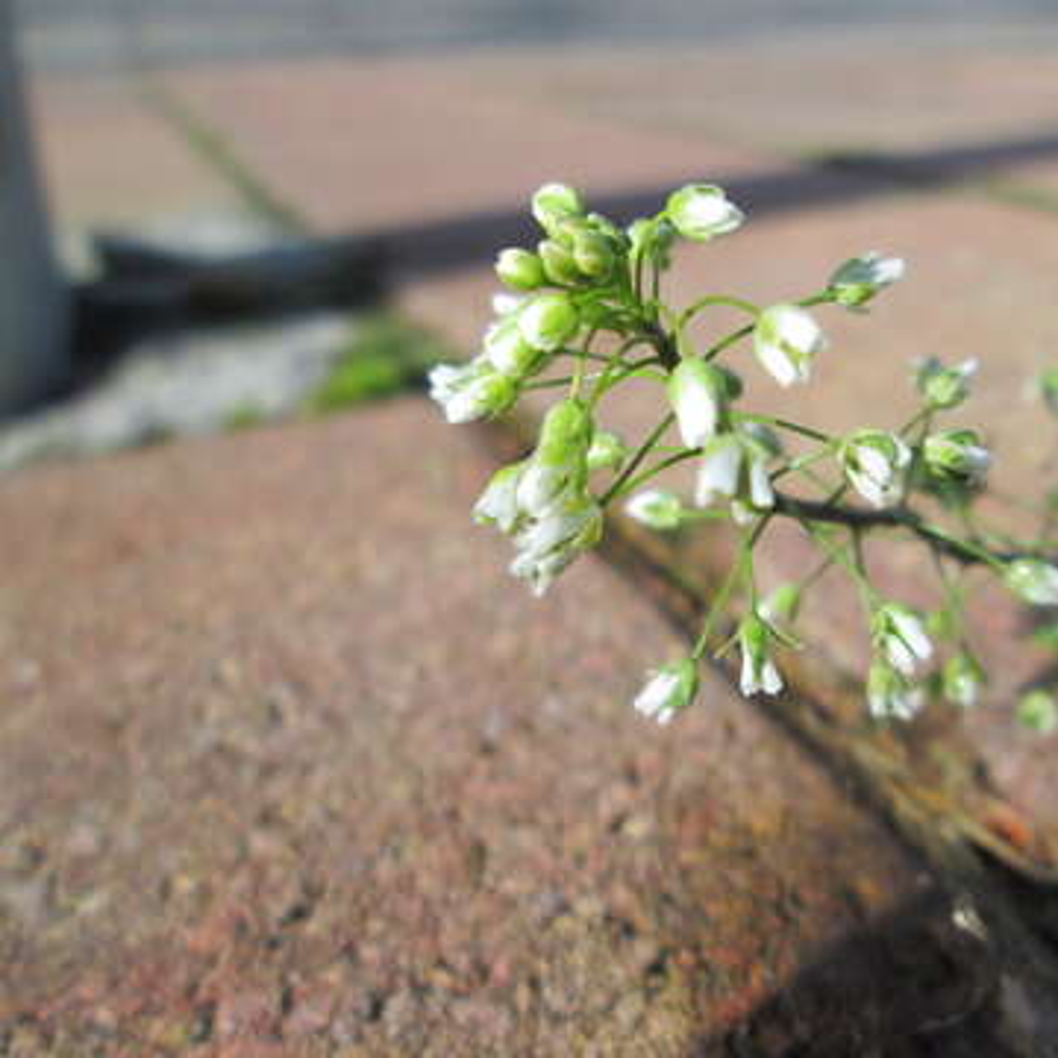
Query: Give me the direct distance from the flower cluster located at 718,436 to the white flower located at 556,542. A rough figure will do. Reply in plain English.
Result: Straight-line distance, the flower cluster located at 718,436 to the white flower located at 556,542: 1 centimetre.
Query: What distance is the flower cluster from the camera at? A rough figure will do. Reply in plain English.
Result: The camera depth at the flower cluster is 8 centimetres.
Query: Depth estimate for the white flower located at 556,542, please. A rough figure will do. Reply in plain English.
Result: The white flower located at 556,542 appears at a camera distance of 8 centimetres.
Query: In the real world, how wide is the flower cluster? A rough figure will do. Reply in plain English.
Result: The flower cluster has a width of 2 centimetres.
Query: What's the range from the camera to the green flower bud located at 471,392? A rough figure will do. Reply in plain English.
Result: Measured from the camera, the green flower bud located at 471,392 is 8 centimetres away.
